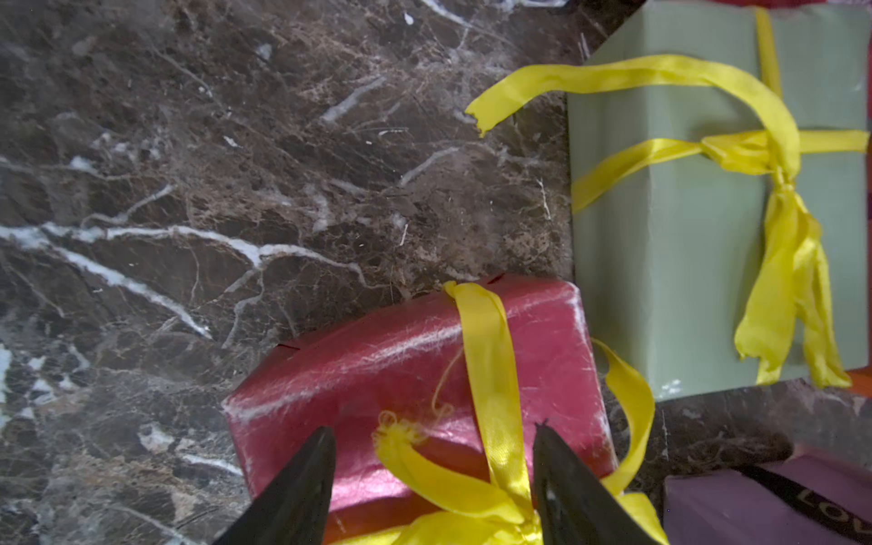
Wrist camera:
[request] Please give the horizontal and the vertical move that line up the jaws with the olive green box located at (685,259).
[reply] Right by 117 mm; up by 29 mm
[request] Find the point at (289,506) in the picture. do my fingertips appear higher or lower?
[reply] Higher
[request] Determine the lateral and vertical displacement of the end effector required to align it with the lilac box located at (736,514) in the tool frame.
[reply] Right by 181 mm; down by 114 mm
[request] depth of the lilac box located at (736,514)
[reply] 180 mm
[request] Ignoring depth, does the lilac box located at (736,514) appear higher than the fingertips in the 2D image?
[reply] No
